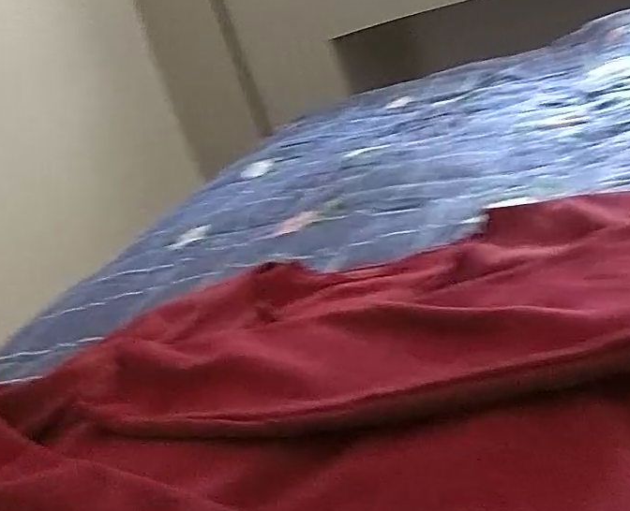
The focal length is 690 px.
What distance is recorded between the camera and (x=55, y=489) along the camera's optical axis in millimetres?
329

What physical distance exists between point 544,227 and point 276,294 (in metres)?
0.183

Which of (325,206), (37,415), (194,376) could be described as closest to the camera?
(194,376)

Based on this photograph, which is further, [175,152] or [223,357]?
[175,152]

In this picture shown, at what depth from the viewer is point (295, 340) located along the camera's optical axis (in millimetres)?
384

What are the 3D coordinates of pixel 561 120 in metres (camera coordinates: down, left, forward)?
(-0.151, -0.253, 0.703)

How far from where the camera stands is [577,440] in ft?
0.696

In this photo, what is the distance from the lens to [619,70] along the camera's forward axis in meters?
0.814

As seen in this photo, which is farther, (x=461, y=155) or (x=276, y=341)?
(x=461, y=155)

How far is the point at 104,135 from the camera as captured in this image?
186.1 cm

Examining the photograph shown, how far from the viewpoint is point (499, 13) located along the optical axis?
184.5 centimetres

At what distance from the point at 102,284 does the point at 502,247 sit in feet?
1.542

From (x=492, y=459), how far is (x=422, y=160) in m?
0.522

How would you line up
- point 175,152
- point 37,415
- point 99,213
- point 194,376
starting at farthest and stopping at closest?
1. point 175,152
2. point 99,213
3. point 37,415
4. point 194,376

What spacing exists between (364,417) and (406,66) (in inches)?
77.28

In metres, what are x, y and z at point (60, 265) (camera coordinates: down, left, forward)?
(0.002, 0.631, 1.660)

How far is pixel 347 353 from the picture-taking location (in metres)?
0.351

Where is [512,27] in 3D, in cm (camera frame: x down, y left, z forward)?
(-65.9, -52.1, 184.7)

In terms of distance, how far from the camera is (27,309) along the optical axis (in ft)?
5.076

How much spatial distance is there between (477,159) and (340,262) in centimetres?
21.7

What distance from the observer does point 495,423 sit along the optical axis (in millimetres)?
242

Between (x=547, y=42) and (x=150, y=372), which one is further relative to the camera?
(x=547, y=42)

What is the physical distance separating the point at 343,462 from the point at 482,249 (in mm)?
182
